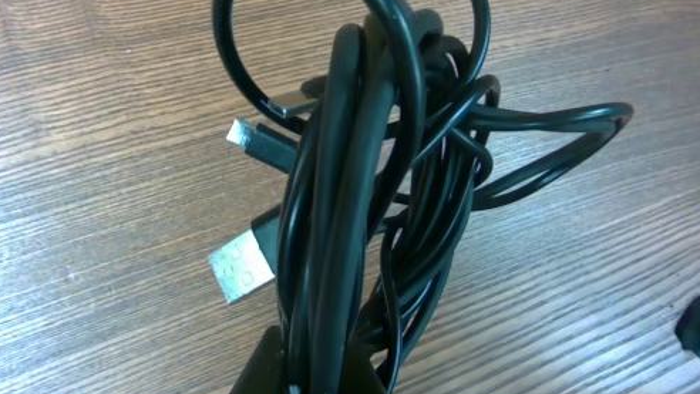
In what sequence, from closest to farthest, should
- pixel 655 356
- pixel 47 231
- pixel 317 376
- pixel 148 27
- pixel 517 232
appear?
pixel 317 376 → pixel 47 231 → pixel 148 27 → pixel 517 232 → pixel 655 356

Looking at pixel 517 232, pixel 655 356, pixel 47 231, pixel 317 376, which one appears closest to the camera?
pixel 317 376

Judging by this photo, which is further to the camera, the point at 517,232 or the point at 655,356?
the point at 655,356

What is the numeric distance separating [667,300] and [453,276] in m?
0.162

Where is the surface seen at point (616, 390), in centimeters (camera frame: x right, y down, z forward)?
(16.5, 12.1, 30.1)

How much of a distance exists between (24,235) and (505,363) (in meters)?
0.261

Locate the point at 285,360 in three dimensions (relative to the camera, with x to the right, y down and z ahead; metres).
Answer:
(-0.011, 0.028, 0.078)

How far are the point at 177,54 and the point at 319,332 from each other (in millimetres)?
192

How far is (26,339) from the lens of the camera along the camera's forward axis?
0.193 m

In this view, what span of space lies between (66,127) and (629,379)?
1.168 ft

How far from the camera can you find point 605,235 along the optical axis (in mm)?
306

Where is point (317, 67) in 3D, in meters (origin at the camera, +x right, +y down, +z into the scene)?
(-0.018, -0.070, 0.248)

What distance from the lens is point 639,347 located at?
30.9 cm

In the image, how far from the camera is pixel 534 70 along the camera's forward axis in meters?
0.296

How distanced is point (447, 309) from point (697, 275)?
0.194 meters

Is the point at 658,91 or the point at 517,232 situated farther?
the point at 658,91

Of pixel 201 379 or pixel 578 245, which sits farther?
pixel 578 245

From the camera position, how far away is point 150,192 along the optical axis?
8.45 inches

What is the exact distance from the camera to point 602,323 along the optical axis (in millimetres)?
300

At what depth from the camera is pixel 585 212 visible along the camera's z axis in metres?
0.302

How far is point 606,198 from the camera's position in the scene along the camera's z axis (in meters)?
0.308

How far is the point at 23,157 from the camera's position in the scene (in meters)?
0.197

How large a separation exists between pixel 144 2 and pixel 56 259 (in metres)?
0.131
